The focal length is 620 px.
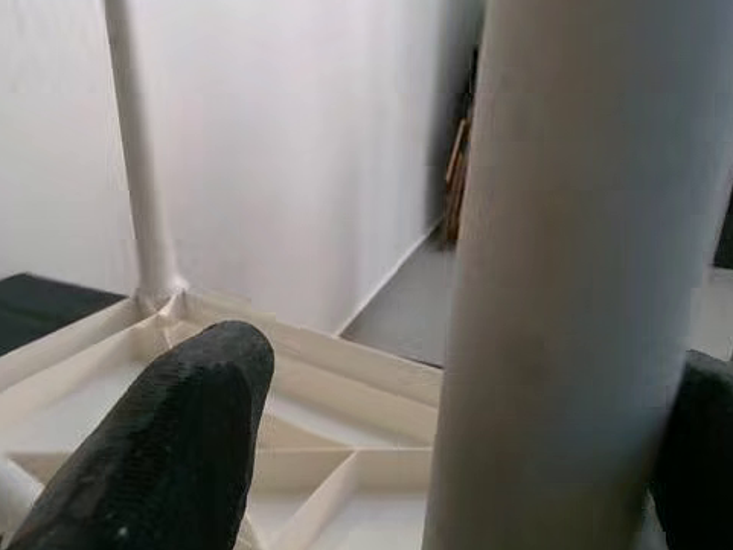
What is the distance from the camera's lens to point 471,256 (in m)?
0.07

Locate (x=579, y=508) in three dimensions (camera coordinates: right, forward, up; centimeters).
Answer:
(2.7, 7.8, -2.9)

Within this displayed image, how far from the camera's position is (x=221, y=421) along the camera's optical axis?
7.9cm

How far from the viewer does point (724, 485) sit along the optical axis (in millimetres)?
72

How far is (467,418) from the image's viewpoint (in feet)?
0.26

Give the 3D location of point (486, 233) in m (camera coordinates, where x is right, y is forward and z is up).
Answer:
(0.014, 0.071, 0.005)

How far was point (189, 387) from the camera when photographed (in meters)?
0.07

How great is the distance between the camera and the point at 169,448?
0.07 m

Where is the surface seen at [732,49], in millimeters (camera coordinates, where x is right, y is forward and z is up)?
(36, 59, 22)

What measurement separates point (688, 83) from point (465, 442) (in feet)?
0.16

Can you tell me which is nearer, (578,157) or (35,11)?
(578,157)

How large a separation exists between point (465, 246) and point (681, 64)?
0.099ft

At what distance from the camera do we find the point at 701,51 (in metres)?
0.06

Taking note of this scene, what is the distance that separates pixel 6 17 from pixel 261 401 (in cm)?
75.3

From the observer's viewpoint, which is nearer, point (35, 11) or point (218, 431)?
point (218, 431)

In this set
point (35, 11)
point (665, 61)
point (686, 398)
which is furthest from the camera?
point (35, 11)

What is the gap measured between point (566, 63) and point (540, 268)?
0.85 inches

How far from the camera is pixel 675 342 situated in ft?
0.23

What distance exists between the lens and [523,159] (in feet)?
0.22

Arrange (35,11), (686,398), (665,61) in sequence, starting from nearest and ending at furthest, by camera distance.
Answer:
1. (665,61)
2. (686,398)
3. (35,11)

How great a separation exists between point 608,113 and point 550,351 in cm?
2.7

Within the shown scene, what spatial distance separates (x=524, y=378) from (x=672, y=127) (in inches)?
1.26
